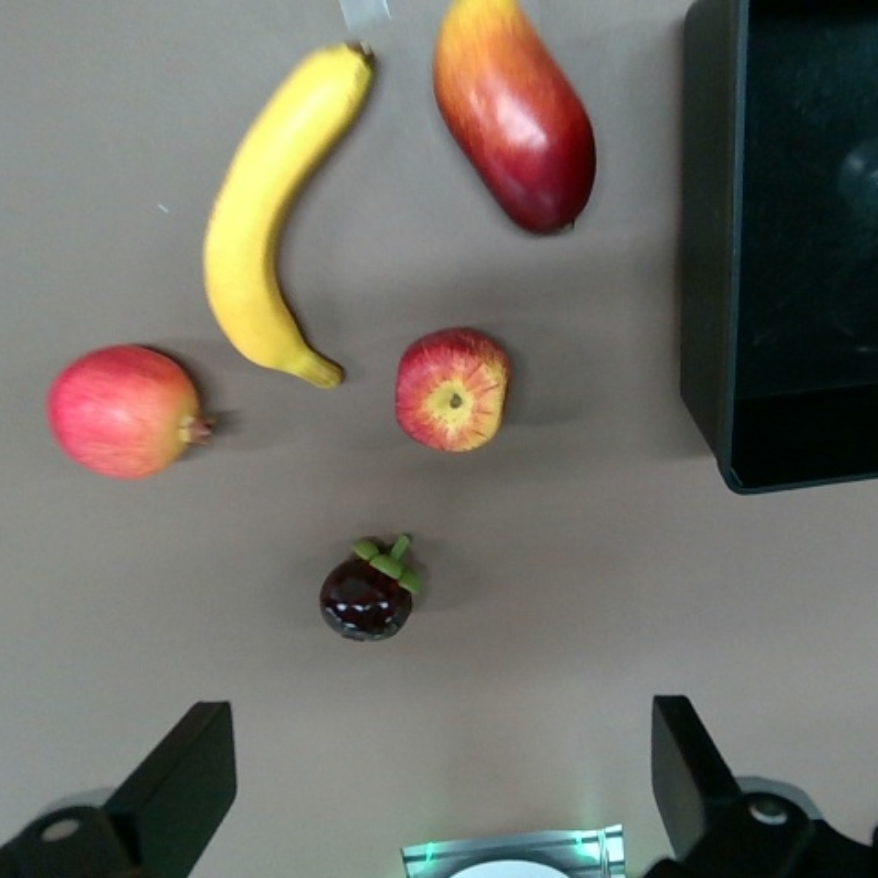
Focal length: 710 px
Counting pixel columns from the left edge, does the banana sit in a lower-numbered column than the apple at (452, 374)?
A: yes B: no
A

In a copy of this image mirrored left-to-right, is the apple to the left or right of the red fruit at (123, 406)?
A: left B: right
A

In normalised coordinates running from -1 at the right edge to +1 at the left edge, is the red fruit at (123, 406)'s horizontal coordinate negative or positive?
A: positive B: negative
A

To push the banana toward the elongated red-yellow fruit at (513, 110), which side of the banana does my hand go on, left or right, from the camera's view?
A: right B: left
B

